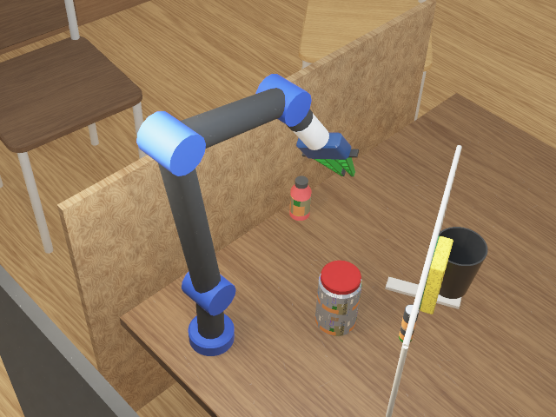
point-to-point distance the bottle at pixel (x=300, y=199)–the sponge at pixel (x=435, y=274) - 2.0 ft
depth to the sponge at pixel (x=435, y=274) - 4.1 ft
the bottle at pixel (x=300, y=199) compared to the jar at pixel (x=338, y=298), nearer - the jar
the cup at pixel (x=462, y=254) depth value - 4.6 ft
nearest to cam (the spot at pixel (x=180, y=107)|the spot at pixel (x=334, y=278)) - the spot at pixel (x=334, y=278)
